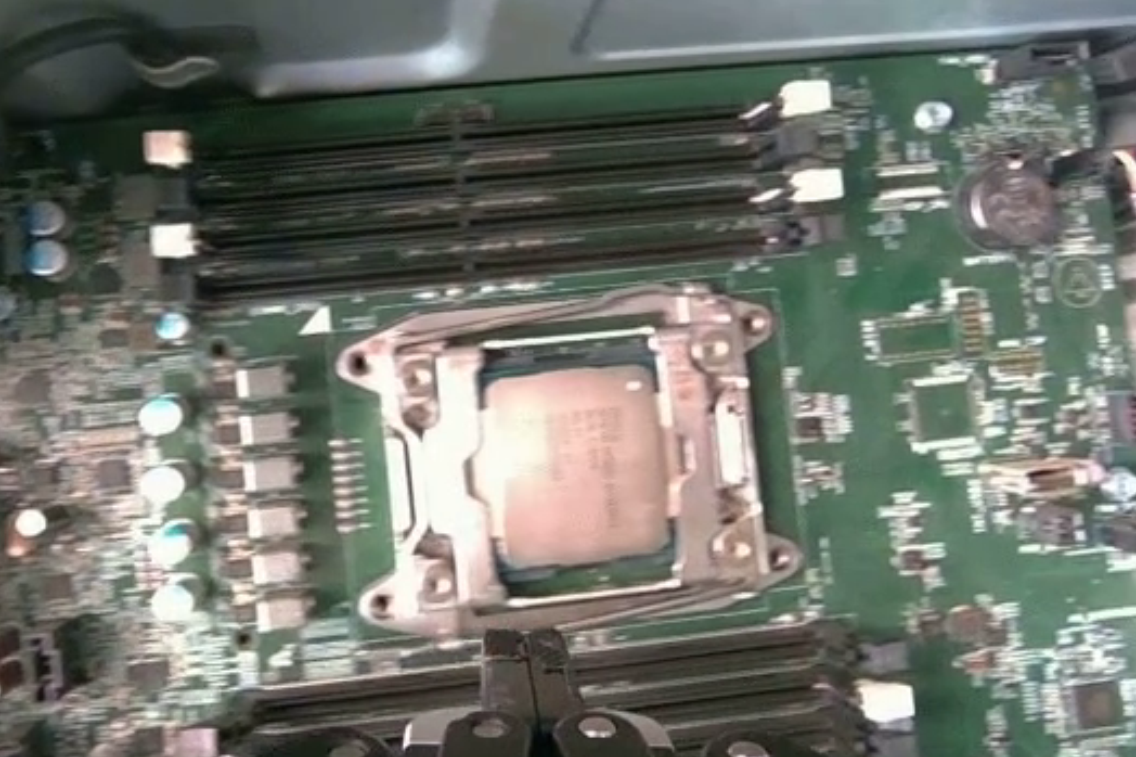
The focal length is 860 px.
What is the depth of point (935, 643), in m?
0.20
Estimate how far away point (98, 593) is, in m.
0.19
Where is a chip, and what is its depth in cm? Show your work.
Position in the image: (573, 454)
Edge pixels: (561, 369), (579, 564)
Span in pixels = sqrt((579 - 561)^2 + (564 - 369)^2) = 196 px
Actual span ≈ 4.4 cm
Distance = focal length * actual span / span in pixels = 860 * 4.4 / 196 = 19.3 cm
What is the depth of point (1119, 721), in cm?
20.5
